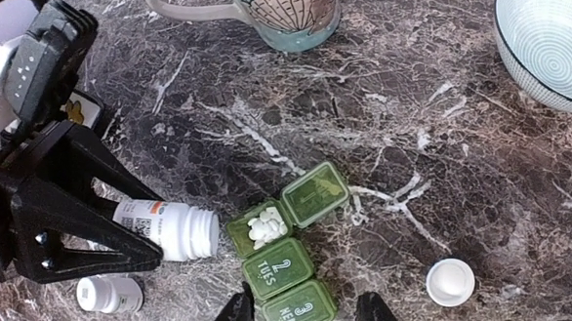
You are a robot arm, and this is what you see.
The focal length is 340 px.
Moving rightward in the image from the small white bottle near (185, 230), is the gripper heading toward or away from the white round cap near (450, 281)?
Toward
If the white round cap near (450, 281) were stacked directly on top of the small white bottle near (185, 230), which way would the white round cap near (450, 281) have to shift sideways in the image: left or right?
Left
